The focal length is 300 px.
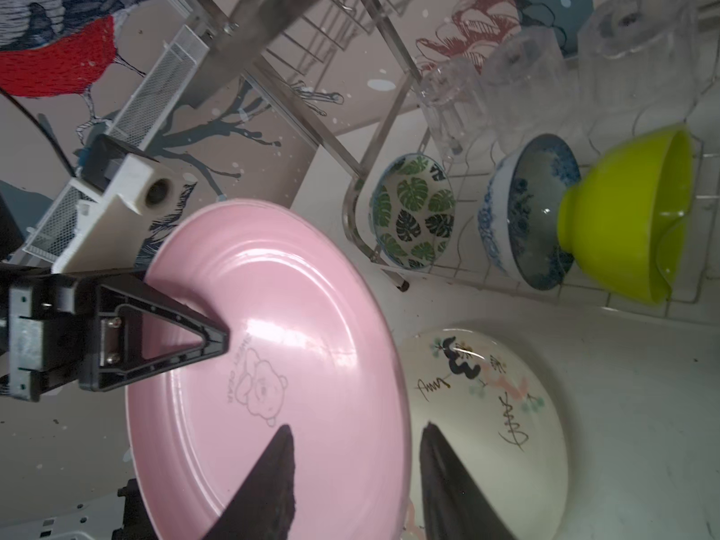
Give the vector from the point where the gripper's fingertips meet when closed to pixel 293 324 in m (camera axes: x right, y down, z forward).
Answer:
(-0.036, -0.021, 0.075)

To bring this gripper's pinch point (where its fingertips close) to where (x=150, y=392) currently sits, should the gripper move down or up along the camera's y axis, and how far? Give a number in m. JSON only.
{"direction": "down", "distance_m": 0.031}

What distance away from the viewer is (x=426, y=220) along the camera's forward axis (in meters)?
0.392

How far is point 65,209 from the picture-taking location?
1.693ft

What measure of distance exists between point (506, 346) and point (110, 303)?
317mm

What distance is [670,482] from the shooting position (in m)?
0.218

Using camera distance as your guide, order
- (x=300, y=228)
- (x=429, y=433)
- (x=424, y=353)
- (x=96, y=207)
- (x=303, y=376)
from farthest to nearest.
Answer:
(x=424, y=353)
(x=96, y=207)
(x=303, y=376)
(x=300, y=228)
(x=429, y=433)

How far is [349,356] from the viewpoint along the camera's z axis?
0.148m

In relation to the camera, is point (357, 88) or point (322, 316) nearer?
point (322, 316)

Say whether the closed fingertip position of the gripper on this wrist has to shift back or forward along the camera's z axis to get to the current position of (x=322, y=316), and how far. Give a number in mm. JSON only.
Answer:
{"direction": "forward", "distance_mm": 62}

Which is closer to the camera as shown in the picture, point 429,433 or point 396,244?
point 429,433

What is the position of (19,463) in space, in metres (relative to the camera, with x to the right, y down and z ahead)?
(-0.595, 0.316, 0.529)

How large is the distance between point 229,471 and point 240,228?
14.5 cm

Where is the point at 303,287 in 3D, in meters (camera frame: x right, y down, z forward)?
(-0.030, 0.009, 0.162)

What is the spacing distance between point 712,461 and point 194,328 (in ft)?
1.171

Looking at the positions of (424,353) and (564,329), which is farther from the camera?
(424,353)

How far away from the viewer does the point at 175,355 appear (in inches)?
7.68

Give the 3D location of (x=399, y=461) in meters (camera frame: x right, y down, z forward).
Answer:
(0.016, 0.071, 0.121)

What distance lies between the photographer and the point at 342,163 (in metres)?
0.341

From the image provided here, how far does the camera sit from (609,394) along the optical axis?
0.843 feet

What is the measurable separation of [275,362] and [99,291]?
0.377 ft

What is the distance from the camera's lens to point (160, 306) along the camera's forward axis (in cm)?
18.8

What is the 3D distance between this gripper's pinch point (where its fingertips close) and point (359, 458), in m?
0.058

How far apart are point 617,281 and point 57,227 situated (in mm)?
752

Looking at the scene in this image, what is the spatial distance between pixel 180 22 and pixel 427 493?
86.3cm

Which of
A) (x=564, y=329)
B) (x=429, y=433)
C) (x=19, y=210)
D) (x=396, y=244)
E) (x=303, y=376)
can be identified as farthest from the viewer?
(x=19, y=210)

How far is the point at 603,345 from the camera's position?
0.894 feet
